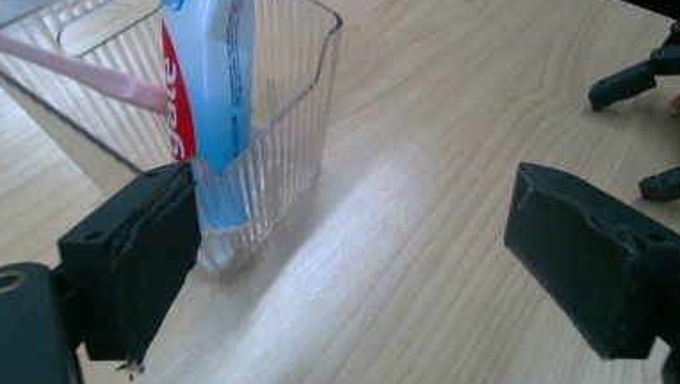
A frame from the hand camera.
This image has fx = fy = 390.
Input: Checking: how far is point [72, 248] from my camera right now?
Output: Maybe 64 mm.
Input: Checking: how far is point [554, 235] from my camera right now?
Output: Maybe 84 mm.
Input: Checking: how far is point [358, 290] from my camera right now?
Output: Maybe 210 mm.
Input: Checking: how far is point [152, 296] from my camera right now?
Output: Maybe 77 mm.
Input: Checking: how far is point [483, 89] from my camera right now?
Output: Maybe 307 mm.
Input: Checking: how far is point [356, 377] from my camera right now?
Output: Maybe 187 mm.
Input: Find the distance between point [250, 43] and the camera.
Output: The camera is 180 mm from point [250, 43].
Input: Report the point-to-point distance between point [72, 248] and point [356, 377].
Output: That's roughly 156 mm.
